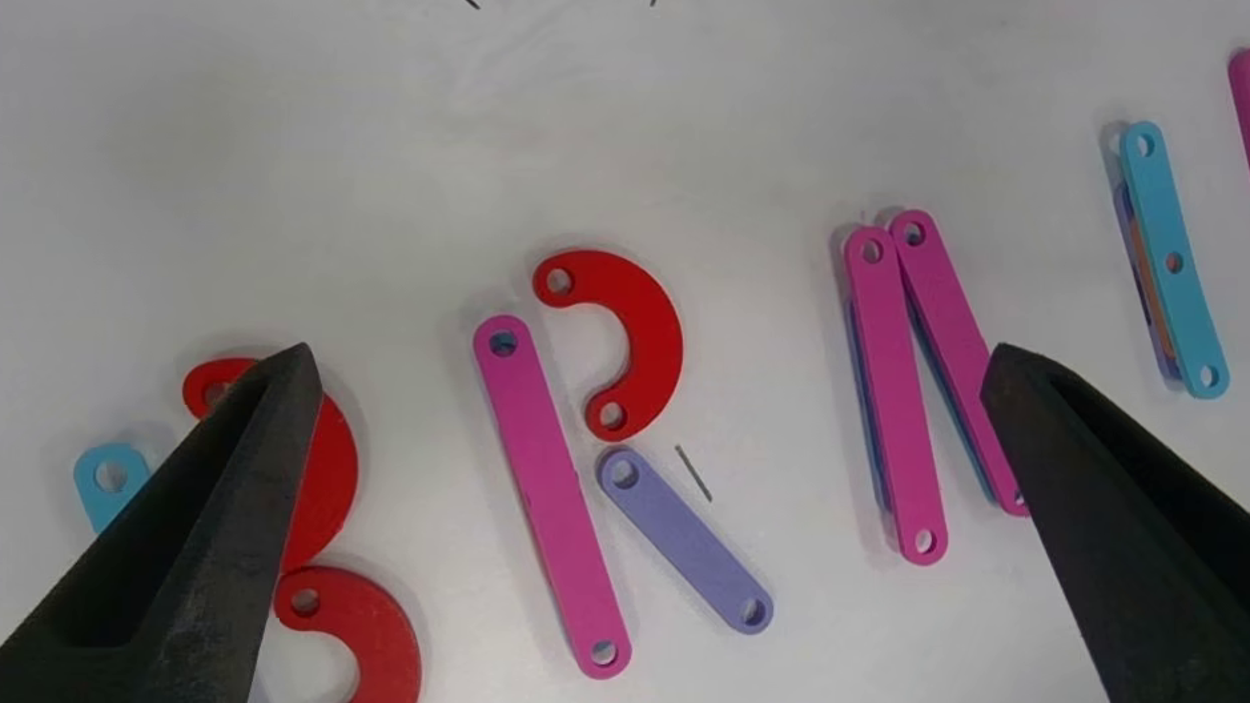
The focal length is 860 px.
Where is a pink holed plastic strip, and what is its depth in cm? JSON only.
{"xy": [525, 413], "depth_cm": 29.2}
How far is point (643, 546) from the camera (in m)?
0.313
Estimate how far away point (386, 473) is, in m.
0.291
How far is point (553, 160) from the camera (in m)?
0.303
